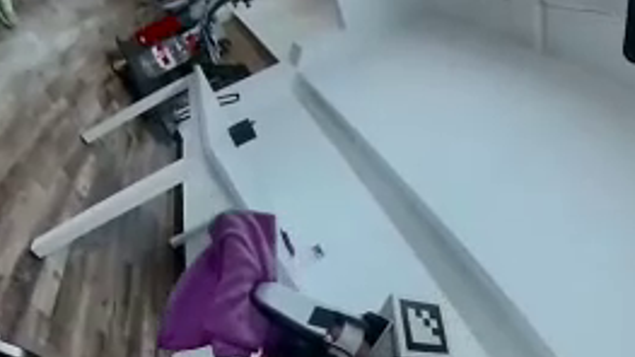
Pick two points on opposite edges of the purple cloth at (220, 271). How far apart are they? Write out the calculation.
True span ≈ 13.1 cm
Edges: (213, 352), (226, 213)
Span in pixels = √((226 − 213)² + (352 − 213)²) = 140 px
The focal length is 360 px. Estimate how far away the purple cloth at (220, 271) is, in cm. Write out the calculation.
Distance = focal length × true span / span in pixels = 360 × 13.1 / 140 = 33.7 cm
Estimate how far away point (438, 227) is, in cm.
171.4
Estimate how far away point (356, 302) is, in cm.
164.6
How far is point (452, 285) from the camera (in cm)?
153.3
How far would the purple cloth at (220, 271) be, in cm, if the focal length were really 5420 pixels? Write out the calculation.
Distance = focal length × true span / span in pixels = 5420 × 13.1 / 140 = 507.2 cm
